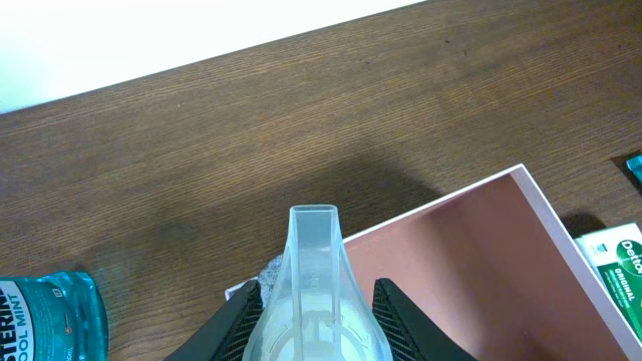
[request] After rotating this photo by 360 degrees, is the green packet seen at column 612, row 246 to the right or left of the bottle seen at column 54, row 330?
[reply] right
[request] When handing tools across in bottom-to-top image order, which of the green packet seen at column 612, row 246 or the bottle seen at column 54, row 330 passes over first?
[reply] the bottle
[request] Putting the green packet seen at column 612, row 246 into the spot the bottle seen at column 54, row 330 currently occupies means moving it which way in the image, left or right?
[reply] left
